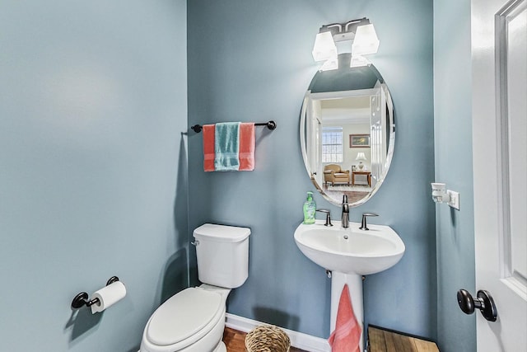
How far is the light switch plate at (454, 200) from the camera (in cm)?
102.1
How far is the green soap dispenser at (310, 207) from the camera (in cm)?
149.4
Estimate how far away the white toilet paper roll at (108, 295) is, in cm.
114.9
